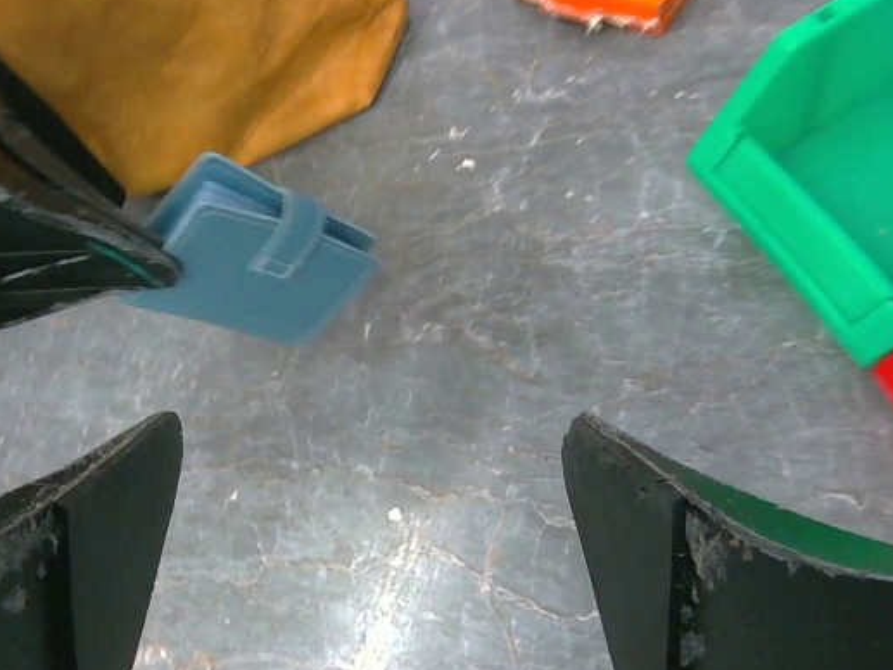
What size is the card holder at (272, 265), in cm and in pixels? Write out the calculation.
Actual size ≈ 10.6 cm
Opposite edges: (148, 221), (361, 288)
Size in the image = √((361 - 148)² + (288 - 221)²) = 223 px
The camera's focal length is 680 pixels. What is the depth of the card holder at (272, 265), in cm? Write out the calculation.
Depth = focal length · actual size / size in the image = 680 · 10.6 / 223 = 32.3 cm
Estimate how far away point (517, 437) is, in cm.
33.4
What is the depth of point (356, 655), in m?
0.33
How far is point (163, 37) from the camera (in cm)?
36.4
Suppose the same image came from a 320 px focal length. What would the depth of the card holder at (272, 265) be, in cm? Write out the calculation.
Depth = focal length · actual size / size in the image = 320 · 10.6 / 223 = 15.2 cm
